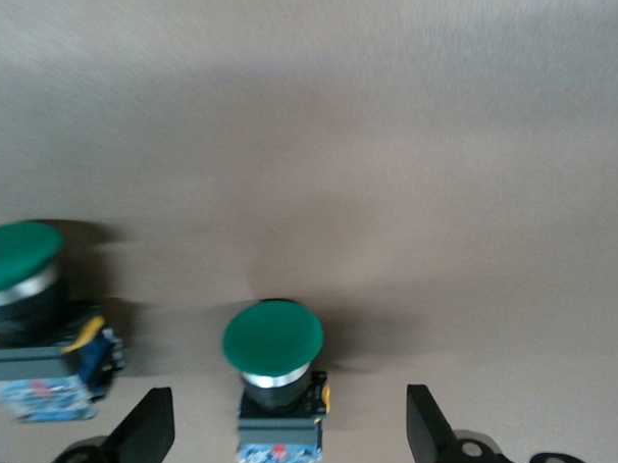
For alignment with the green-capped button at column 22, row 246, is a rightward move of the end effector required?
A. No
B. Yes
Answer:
A
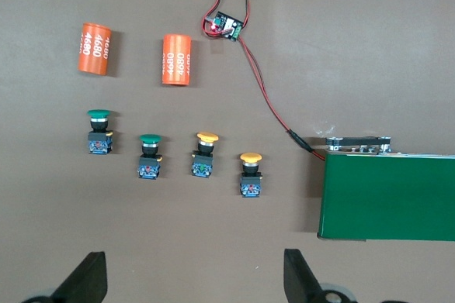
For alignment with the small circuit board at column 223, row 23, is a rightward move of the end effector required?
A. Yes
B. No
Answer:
A
